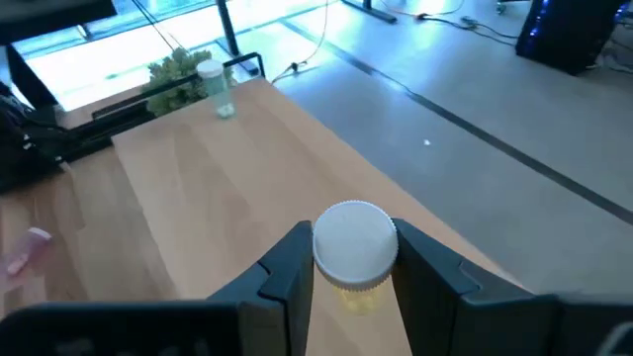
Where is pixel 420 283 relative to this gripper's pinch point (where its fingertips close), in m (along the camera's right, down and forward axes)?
(0.012, 0.006, -0.034)

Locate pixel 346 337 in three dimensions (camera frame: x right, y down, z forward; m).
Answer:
(0.015, 0.100, 0.200)

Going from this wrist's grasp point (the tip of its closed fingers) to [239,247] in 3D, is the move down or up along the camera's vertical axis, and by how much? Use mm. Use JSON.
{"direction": "down", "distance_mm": 36}

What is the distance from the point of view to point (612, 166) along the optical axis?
5.096 ft

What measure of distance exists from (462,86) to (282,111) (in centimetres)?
203.3

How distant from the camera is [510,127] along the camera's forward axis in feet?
5.881

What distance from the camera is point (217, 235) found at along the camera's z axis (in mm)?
259

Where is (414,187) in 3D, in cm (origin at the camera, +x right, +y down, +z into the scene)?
(44.4, 4.4, 154.9)

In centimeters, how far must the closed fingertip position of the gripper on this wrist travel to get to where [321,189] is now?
17.6

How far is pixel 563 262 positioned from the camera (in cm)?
123.7

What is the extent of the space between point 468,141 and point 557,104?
0.688 metres

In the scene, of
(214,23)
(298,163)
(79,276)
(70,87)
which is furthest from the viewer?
(214,23)

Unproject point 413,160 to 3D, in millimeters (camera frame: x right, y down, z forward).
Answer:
(472, -92, 1666)

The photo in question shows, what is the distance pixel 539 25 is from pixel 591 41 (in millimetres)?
333

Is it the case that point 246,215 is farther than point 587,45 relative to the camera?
No

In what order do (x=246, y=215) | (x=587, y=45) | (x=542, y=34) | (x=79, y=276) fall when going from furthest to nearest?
1. (x=542, y=34)
2. (x=587, y=45)
3. (x=79, y=276)
4. (x=246, y=215)

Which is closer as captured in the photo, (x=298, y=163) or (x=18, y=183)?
(x=298, y=163)

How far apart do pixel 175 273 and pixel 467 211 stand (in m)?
1.417

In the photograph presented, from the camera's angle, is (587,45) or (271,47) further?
(271,47)

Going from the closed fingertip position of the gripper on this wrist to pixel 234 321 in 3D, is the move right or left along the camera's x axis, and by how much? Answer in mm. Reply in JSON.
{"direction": "left", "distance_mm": 20}

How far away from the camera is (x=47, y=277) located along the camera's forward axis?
1.336 ft

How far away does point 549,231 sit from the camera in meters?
1.330

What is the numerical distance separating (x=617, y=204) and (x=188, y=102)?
1780mm

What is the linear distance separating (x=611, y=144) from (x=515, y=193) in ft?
2.232

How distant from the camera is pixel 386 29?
2725 millimetres

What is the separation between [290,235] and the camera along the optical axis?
92mm

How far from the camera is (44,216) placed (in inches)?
18.79
